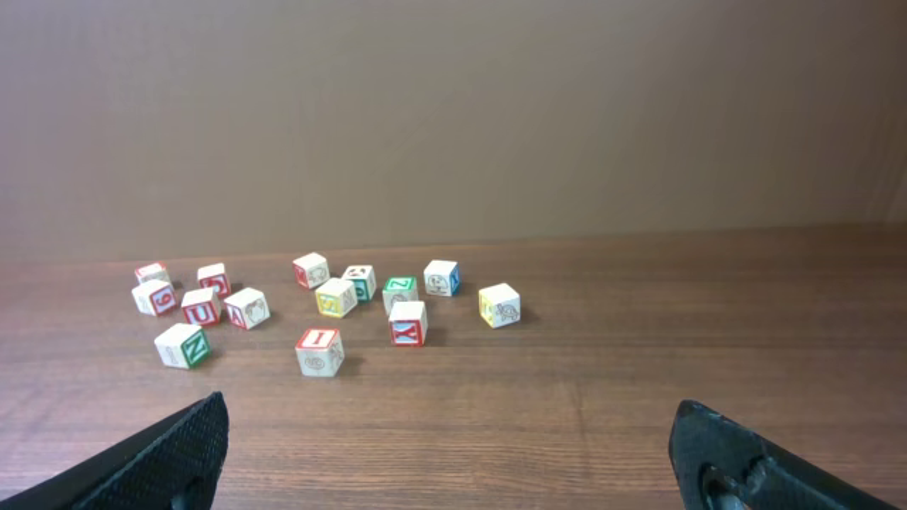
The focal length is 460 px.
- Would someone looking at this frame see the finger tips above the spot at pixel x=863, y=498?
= yes
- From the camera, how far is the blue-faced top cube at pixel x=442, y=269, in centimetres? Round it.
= 50
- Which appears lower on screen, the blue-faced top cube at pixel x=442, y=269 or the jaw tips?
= the jaw tips
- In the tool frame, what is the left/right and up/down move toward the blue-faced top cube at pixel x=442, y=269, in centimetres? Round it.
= left: 1, down: 15
